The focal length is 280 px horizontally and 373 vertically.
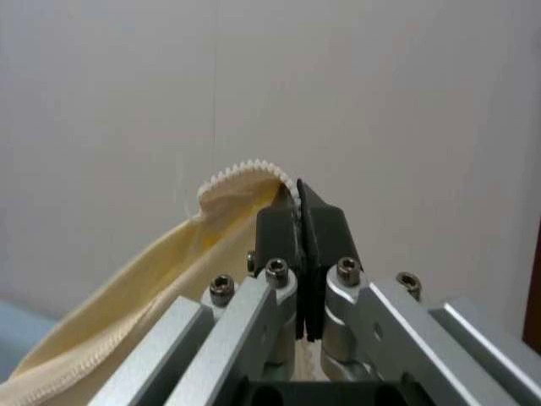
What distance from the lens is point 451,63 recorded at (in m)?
0.586

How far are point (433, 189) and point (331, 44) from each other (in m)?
0.346

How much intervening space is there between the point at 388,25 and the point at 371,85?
0.336ft

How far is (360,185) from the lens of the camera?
0.660m

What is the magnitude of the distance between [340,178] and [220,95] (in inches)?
14.22

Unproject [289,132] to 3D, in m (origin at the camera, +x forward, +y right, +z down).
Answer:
(0.707, 0.056, -0.140)

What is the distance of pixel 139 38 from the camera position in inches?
30.62

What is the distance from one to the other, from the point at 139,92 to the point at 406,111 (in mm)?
719

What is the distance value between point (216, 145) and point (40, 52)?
0.638 m

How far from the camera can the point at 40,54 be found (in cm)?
86.5

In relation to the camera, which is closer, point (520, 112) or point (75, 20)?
point (520, 112)

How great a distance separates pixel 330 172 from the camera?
0.682 m

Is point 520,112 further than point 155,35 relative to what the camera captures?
No

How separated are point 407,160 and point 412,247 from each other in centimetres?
15.1

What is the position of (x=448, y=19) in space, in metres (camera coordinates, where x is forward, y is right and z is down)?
(0.582, 0.388, -0.298)

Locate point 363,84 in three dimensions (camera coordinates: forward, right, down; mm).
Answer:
(649, 226, -215)

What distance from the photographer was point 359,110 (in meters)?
0.656

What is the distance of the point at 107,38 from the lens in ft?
2.626

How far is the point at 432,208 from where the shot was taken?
0.614m

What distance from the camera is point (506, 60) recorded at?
1.831 feet
